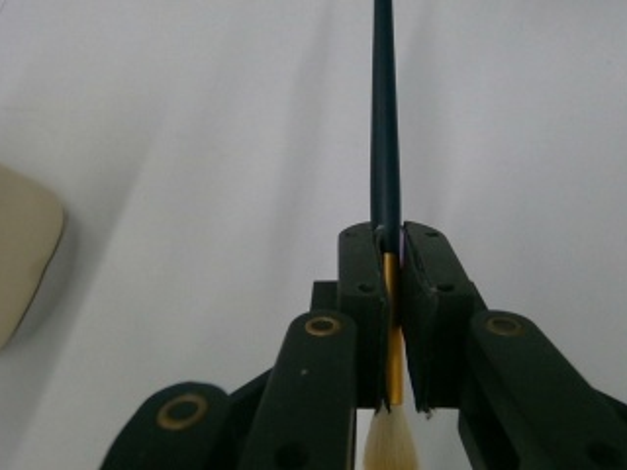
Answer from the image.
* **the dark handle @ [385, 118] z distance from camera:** 9.9 cm
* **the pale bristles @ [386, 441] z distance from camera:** 8.1 cm
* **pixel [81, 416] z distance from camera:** 17.9 cm
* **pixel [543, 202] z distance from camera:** 16.0 cm
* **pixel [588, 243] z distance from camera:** 15.4 cm
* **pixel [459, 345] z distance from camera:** 7.0 cm
